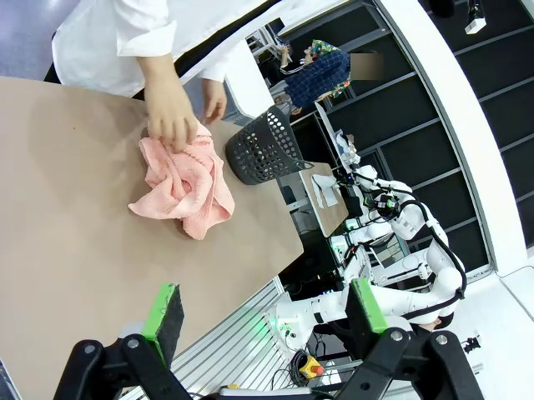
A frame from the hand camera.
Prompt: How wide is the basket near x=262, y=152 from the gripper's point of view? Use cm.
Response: 19.8

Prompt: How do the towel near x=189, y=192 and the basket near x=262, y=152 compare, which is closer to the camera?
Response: towel

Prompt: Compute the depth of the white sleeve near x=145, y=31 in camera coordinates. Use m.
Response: 0.463

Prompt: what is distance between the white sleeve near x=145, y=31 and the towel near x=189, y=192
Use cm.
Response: 34.3

